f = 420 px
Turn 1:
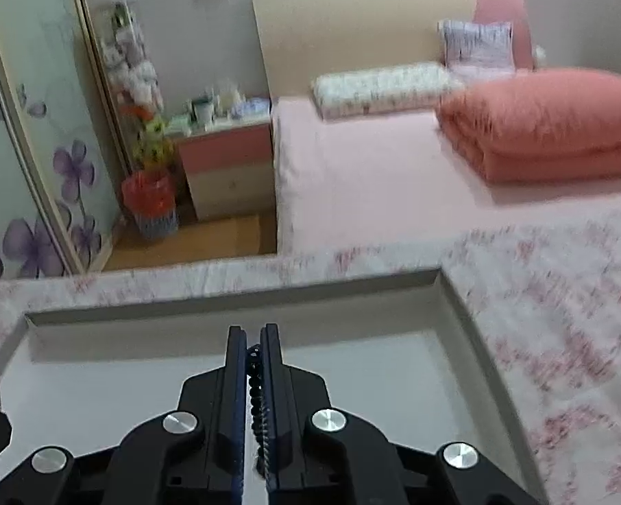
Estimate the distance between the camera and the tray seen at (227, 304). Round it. 29 centimetres
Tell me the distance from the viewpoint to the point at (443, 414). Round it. 22 centimetres
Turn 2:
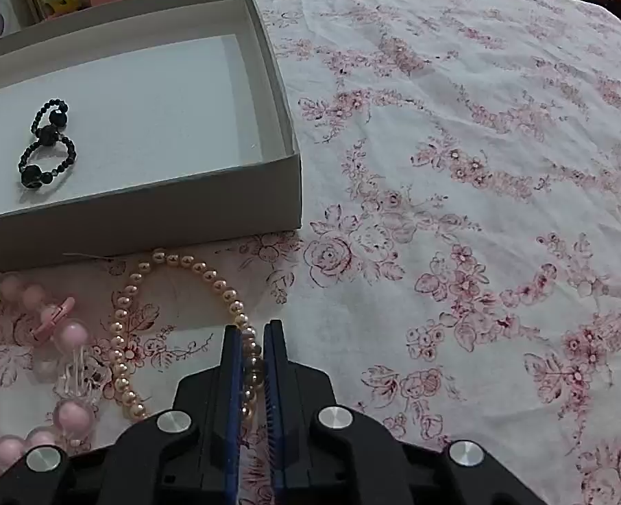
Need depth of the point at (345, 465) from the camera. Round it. 7 centimetres
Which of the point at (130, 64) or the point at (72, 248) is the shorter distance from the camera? the point at (72, 248)
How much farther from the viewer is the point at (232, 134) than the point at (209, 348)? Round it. 6 centimetres
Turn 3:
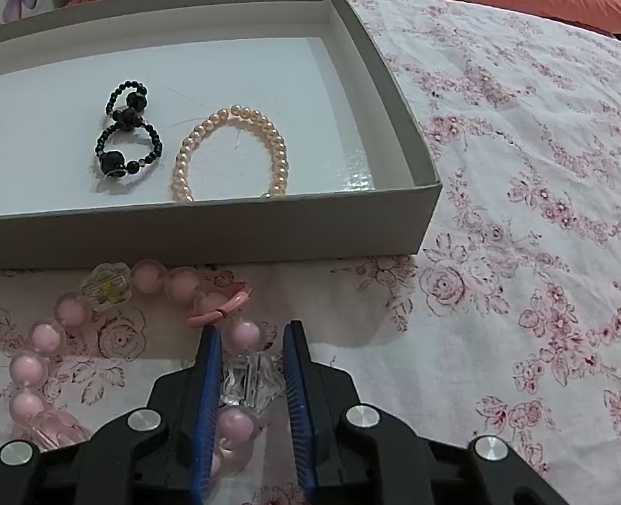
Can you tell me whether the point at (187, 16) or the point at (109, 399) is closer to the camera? the point at (109, 399)
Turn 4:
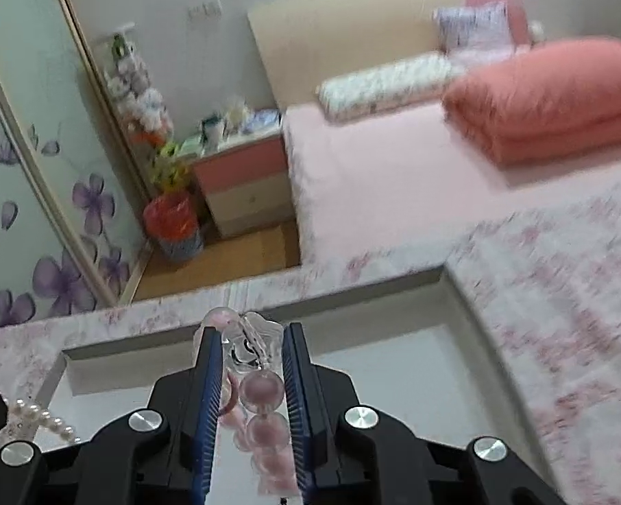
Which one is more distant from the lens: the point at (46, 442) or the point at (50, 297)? the point at (50, 297)
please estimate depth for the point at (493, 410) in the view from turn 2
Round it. 12 centimetres
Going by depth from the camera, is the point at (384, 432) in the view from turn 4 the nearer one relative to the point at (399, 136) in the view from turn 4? yes
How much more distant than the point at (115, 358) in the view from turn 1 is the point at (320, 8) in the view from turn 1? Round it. 154 centimetres
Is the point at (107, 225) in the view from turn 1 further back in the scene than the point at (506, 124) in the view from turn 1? yes
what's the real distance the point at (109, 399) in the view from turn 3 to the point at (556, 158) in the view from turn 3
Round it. 23 centimetres
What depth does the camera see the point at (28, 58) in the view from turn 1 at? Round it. 128 centimetres
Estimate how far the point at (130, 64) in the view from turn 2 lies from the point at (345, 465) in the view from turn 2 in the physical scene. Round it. 26 centimetres
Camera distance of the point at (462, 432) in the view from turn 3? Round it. 12 centimetres
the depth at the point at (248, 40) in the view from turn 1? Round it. 194 centimetres
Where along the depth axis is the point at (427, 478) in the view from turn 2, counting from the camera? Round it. 7 centimetres
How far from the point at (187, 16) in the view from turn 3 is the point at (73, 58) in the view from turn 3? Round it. 9 centimetres
